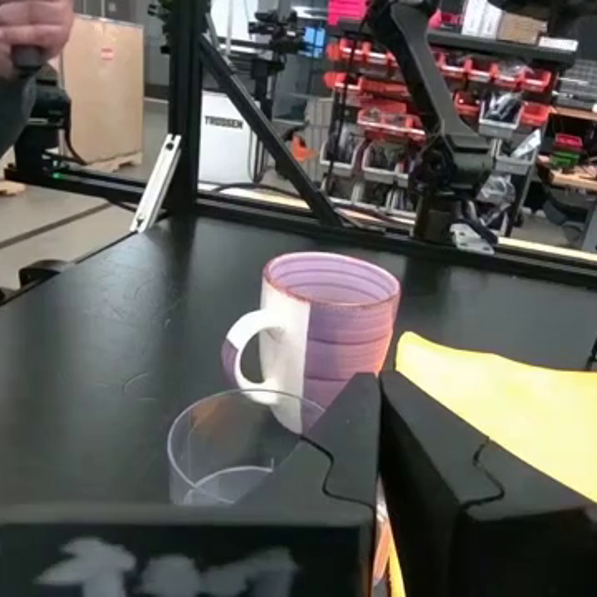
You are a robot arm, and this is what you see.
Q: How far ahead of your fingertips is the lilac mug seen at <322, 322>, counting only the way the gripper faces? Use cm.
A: about 18.5 centimetres
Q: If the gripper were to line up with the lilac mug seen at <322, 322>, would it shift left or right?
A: left
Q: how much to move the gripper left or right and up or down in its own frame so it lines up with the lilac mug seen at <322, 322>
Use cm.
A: left by 1.1 centimetres, down by 6.2 centimetres
